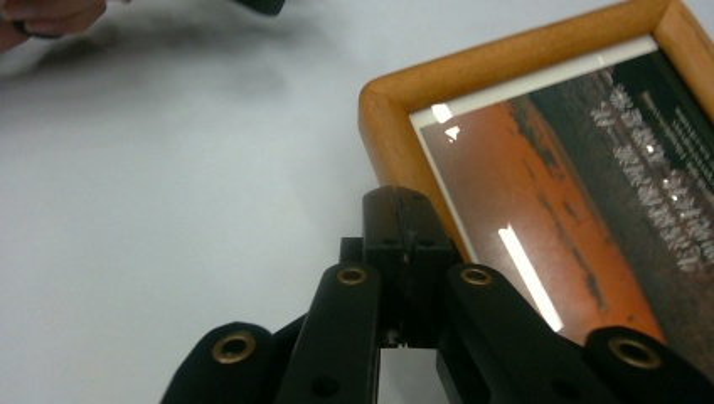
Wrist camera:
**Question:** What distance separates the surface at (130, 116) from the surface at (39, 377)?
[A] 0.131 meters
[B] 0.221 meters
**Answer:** [A] 0.131 meters

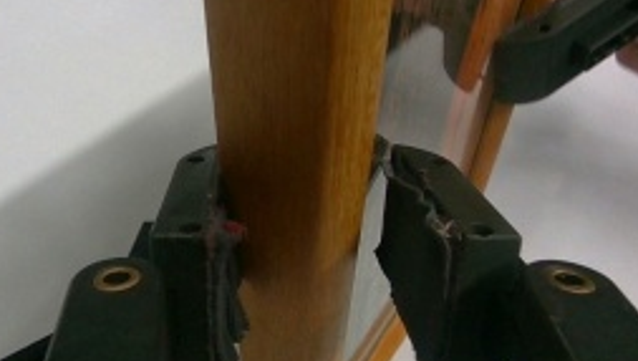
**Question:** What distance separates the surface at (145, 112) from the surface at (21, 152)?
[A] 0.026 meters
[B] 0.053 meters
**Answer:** [B] 0.053 meters

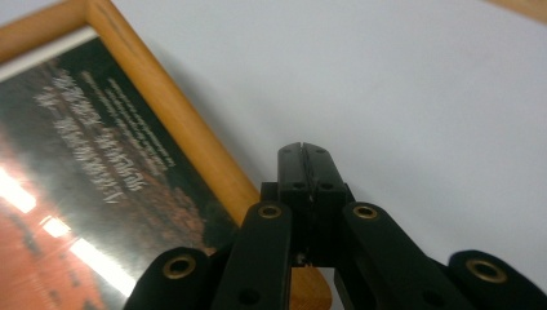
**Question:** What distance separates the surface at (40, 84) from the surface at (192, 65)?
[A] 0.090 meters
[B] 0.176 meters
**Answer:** [A] 0.090 meters

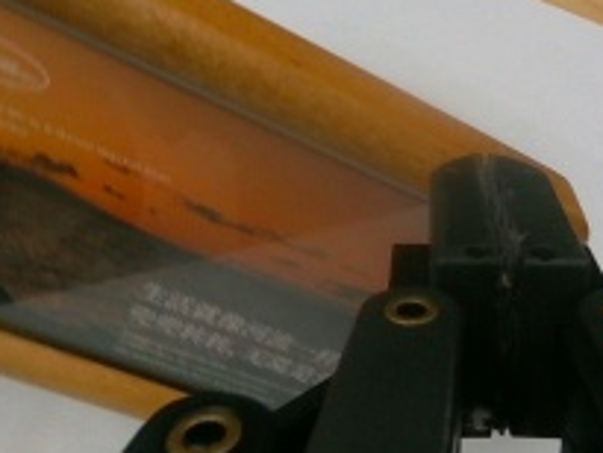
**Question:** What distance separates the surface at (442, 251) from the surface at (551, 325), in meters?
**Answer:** 0.016 meters.

